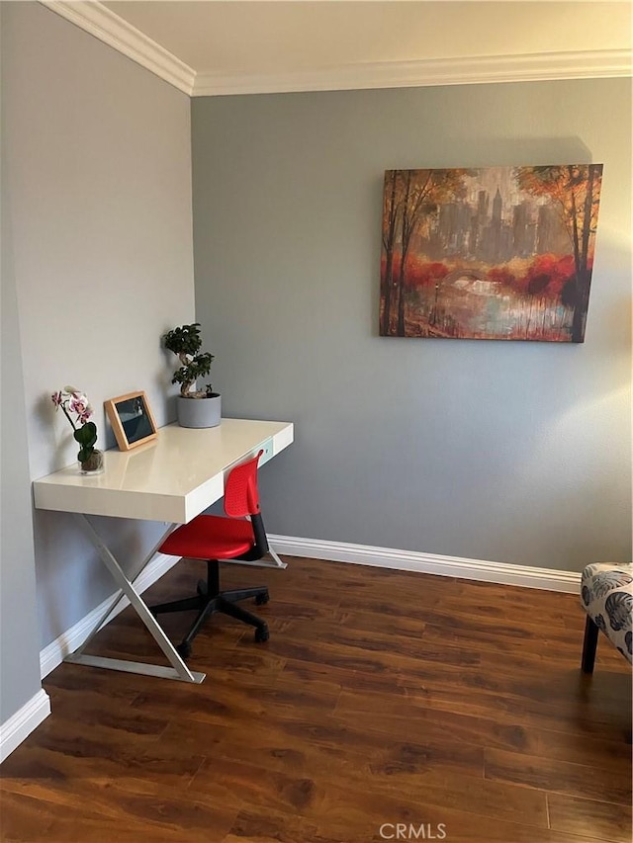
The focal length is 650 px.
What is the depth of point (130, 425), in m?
2.814
